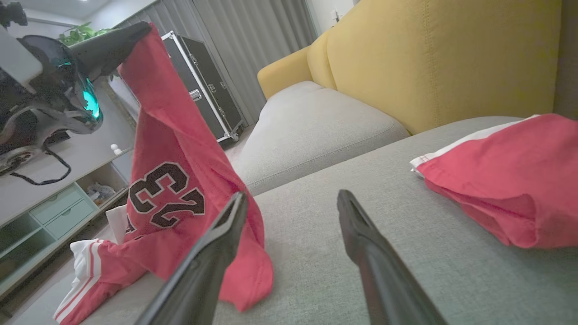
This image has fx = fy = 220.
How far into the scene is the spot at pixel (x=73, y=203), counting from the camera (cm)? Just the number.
183.5
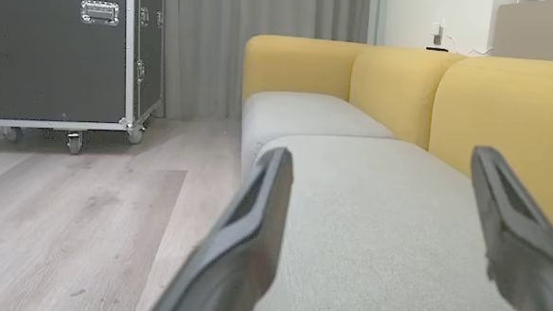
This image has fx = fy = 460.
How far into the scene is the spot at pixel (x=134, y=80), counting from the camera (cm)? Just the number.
242.0
